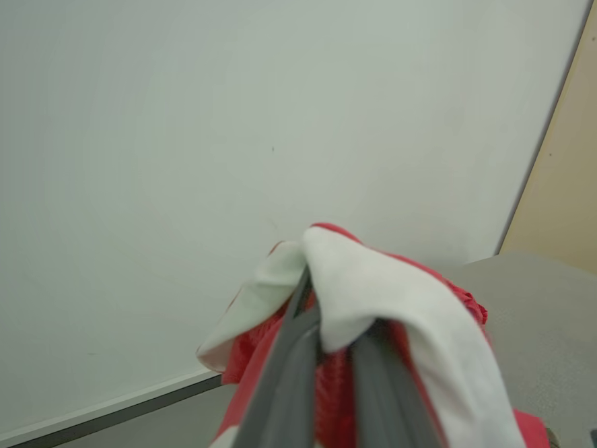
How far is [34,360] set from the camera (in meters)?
0.549

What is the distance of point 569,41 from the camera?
1294 millimetres

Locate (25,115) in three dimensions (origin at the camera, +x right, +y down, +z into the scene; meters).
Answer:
(-0.359, -0.143, 0.454)

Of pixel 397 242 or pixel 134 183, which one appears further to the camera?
pixel 397 242

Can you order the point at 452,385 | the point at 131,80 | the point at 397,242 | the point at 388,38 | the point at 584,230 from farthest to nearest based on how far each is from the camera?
1. the point at 584,230
2. the point at 397,242
3. the point at 388,38
4. the point at 131,80
5. the point at 452,385

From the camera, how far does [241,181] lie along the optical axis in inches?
26.32

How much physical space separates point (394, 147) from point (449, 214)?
45.2cm

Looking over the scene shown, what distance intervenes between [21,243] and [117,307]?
18.1 centimetres

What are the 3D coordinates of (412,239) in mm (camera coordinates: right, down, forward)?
(390, 52, 1093)

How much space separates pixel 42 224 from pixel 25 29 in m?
0.255

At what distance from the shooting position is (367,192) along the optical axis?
89.0 cm

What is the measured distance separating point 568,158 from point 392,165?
0.939 metres

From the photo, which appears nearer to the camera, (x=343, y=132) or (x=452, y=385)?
(x=452, y=385)

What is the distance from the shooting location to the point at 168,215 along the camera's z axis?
0.606 m

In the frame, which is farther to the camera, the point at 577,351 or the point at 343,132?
the point at 343,132

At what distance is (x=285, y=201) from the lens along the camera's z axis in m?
0.747

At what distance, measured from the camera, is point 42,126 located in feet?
1.537

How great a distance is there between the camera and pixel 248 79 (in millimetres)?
609

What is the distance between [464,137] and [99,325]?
1124 millimetres

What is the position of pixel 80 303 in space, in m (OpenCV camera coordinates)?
(-0.367, 0.134, 0.566)

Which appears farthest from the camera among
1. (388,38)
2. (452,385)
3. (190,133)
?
(388,38)

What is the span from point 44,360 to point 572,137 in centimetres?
180.3

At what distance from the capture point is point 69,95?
47.5 cm
